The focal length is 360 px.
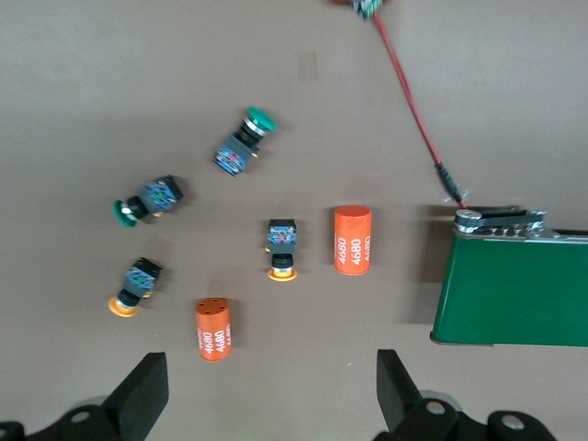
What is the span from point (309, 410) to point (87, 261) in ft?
1.39

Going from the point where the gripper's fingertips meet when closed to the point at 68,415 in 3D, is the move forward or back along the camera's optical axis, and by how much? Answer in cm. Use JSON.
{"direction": "back", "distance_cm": 6.2}

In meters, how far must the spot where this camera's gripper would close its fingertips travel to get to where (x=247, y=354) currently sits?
0.42

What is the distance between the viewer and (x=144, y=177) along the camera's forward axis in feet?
1.49

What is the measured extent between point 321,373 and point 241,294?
191 millimetres

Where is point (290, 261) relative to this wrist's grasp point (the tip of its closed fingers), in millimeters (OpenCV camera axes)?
(2, -13, 311)

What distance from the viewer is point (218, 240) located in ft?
1.60

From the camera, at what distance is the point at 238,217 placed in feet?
1.56

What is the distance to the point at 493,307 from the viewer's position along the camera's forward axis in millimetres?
448

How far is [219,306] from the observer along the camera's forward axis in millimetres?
501

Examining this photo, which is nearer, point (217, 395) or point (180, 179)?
point (180, 179)

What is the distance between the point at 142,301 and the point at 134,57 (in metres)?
0.33

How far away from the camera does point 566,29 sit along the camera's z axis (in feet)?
1.31

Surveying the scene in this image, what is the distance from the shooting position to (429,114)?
16.92 inches

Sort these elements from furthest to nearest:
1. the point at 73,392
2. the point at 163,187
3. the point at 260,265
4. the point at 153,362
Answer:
the point at 73,392 > the point at 260,265 > the point at 163,187 > the point at 153,362

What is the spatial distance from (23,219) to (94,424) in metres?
0.49

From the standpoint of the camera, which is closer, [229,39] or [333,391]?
[229,39]

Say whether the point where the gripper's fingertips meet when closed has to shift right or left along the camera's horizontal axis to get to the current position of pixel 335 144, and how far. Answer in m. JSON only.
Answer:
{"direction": "right", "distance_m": 0.059}

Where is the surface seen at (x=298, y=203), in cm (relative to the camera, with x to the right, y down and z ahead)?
(0.2, -2.8, 47.1)

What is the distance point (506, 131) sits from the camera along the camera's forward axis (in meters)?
0.44

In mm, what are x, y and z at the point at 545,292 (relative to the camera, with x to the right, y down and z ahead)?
(310, 85, 440)

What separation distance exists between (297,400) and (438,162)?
0.44m

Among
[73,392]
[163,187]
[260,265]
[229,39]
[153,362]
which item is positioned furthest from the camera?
[73,392]

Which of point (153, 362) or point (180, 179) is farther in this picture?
point (180, 179)

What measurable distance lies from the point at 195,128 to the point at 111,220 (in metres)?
0.17

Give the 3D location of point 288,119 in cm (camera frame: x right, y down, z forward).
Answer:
(-1.1, -12.7, 43.1)

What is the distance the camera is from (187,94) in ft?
1.37
